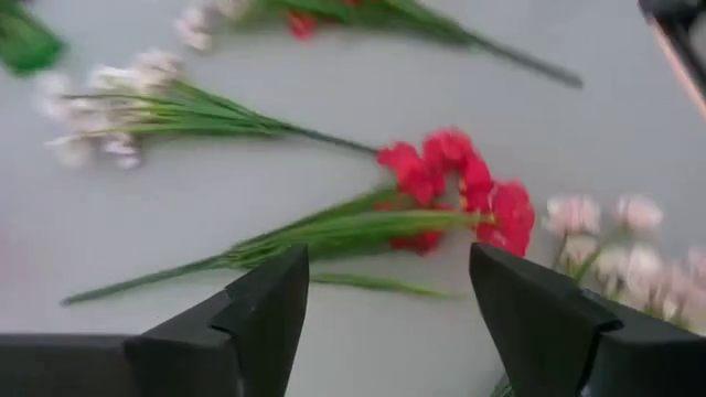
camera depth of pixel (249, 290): 3 in.
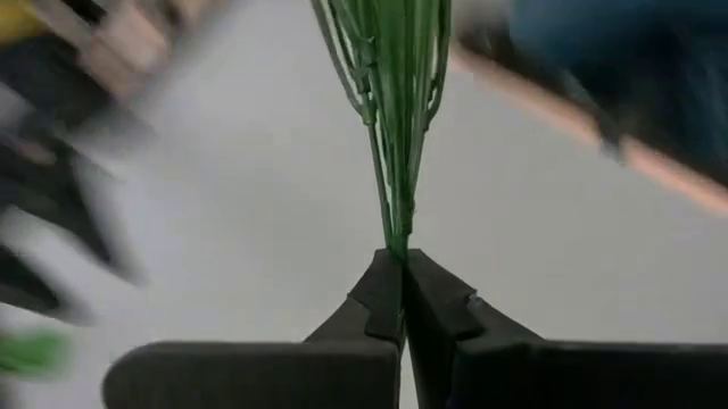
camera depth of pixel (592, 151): 13 in.
